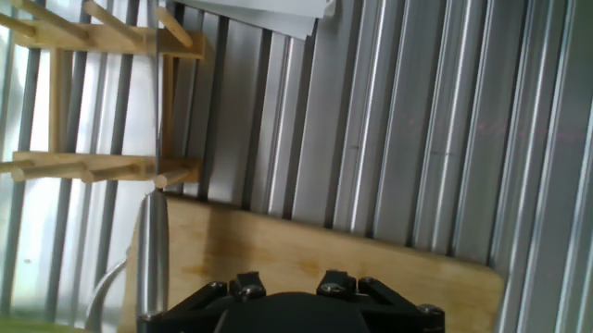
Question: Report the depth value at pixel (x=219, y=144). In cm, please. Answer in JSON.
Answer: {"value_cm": 38.0}

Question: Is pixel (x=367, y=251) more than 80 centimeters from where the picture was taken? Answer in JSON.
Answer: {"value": false}

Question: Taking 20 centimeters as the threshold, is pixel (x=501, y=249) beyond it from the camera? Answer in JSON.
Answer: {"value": true}

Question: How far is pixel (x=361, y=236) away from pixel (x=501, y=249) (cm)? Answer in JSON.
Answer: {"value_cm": 13.6}

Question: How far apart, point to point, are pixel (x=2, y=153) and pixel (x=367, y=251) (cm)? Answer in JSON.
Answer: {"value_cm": 33.3}

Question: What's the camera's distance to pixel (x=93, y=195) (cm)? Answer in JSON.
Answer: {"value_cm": 37.5}

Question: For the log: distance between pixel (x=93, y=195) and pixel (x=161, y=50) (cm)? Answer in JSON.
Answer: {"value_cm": 14.3}

